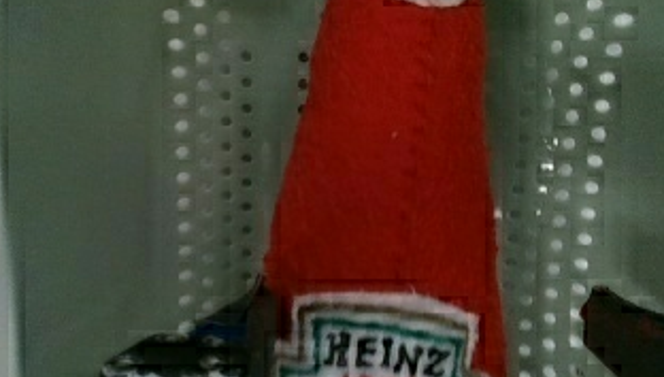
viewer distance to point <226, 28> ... 187 millimetres
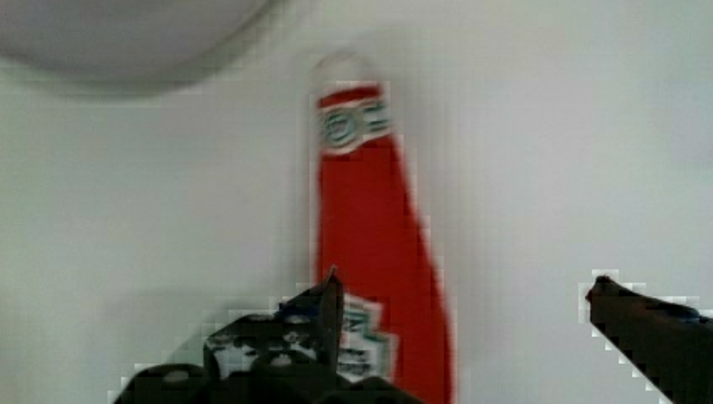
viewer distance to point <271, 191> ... 267 millimetres
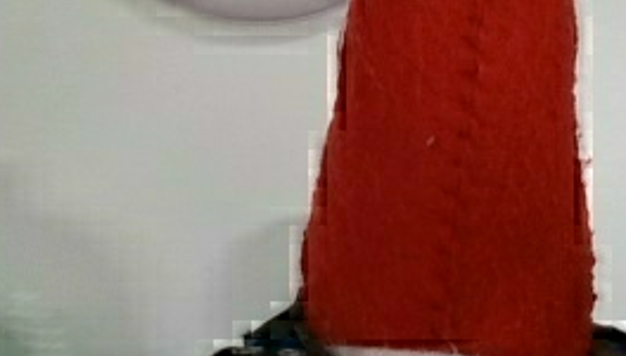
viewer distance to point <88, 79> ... 450 millimetres
